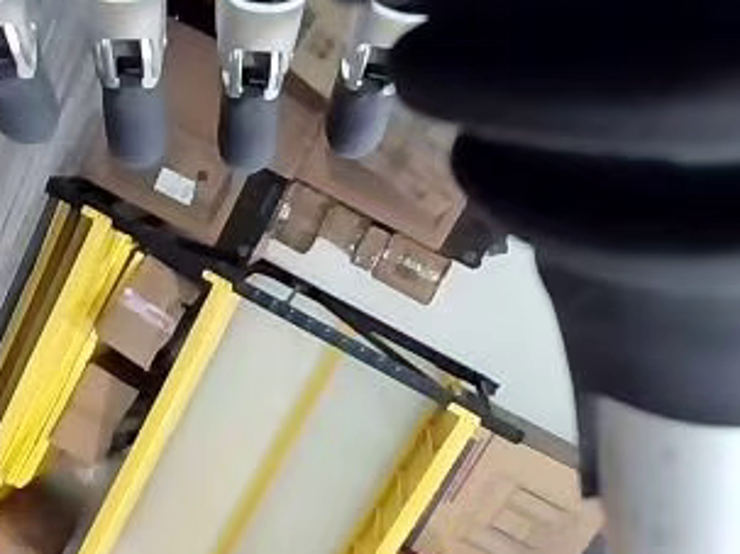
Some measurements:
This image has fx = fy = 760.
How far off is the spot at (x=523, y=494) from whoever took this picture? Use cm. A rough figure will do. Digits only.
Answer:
214
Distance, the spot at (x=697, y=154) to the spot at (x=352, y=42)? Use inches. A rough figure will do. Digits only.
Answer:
4
